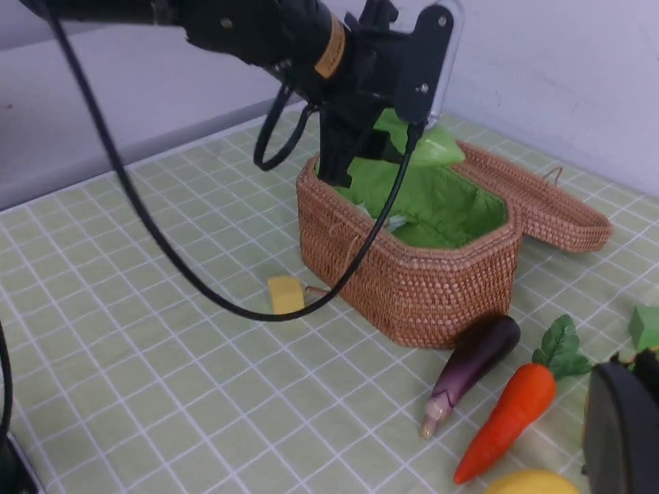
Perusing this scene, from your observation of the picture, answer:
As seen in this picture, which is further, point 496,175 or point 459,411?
point 496,175

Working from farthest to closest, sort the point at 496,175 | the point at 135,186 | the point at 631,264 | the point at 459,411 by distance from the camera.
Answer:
1. the point at 135,186
2. the point at 496,175
3. the point at 631,264
4. the point at 459,411

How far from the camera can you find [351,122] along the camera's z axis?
45.6cm

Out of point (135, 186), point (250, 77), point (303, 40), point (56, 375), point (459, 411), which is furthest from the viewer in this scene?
point (250, 77)

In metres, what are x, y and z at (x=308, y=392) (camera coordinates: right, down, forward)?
(-0.021, 0.147, 0.628)

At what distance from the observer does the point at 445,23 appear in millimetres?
417

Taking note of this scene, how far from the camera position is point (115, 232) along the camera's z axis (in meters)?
0.882

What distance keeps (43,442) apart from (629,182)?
819 mm

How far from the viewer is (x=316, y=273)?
2.517ft

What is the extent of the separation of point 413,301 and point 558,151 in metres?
0.508

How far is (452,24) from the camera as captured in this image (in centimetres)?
41.4

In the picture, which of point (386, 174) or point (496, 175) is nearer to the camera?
point (386, 174)

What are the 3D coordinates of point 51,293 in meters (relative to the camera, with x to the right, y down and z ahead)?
(-0.332, 0.056, 0.785)

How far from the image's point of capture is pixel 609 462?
0.081m

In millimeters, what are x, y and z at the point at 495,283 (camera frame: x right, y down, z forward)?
(172, 37, 632)

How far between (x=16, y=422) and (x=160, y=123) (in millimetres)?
645

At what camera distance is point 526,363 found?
0.637 metres

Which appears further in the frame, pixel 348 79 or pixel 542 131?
pixel 542 131

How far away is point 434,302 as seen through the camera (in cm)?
61.4

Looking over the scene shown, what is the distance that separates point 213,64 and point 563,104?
73.8 centimetres

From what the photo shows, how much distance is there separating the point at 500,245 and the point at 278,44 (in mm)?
319

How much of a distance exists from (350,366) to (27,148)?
756mm

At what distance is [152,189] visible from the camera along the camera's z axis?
3.190 feet
